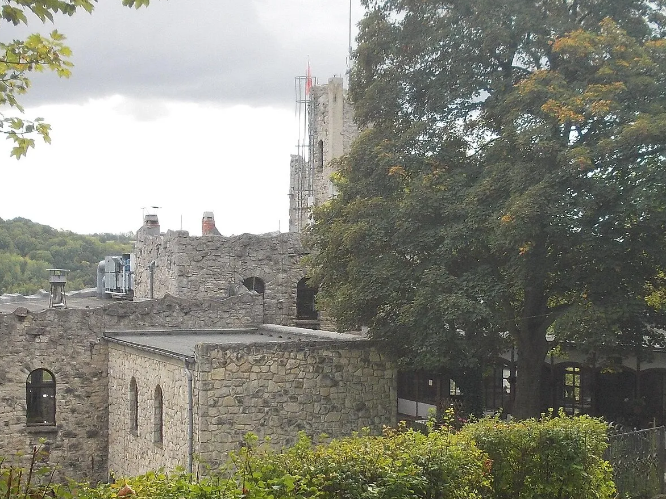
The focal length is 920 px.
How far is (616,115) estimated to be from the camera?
1860 cm

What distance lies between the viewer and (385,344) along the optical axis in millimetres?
20069

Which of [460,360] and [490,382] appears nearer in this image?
[460,360]

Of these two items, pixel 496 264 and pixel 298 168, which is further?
pixel 298 168

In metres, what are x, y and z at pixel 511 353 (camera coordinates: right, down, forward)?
(4.47, 2.61, 23.15)

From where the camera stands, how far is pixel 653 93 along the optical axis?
18.8m

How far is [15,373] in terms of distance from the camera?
2338 centimetres

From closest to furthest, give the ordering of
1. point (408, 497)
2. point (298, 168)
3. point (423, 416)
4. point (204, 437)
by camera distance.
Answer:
point (408, 497) < point (204, 437) < point (423, 416) < point (298, 168)

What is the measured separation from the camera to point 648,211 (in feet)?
59.8

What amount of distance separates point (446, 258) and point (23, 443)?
40.1 ft

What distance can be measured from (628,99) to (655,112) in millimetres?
649

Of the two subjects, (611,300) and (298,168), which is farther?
(298,168)

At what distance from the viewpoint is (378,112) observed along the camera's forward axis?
68.9 ft

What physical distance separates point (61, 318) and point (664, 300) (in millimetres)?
14696

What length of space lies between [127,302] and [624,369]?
13.9m

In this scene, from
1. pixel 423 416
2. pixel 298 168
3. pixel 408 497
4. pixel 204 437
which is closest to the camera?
pixel 408 497

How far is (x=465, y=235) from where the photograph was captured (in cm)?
1844

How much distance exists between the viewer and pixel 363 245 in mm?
19866

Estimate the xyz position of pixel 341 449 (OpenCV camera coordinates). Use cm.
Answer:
(7, 159, 729)

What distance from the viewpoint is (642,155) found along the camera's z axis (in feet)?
60.6

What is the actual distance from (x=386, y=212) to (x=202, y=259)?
12112mm

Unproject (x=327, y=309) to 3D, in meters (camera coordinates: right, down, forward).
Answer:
(-0.13, 1.48, 22.46)

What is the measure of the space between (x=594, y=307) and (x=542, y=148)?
10.6 ft
